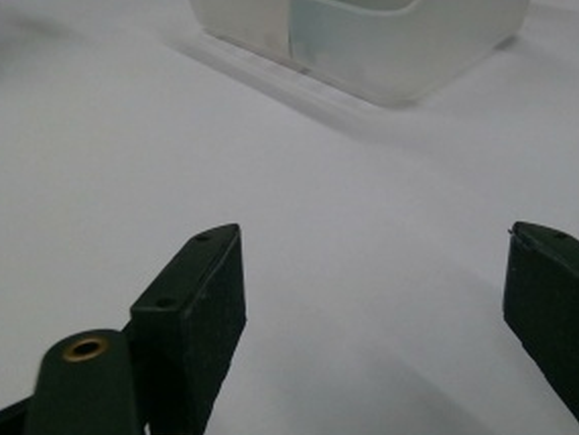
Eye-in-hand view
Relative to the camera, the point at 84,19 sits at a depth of 42.0cm.
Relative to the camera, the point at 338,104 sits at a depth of 24.9cm.
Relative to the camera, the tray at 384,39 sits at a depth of 20.3cm.
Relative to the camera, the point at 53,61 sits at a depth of 35.5cm.
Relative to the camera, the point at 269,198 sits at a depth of 20.2cm.
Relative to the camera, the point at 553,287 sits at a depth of 7.8cm.
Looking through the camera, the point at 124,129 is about 26.7cm away.
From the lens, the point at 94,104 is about 29.5cm away.
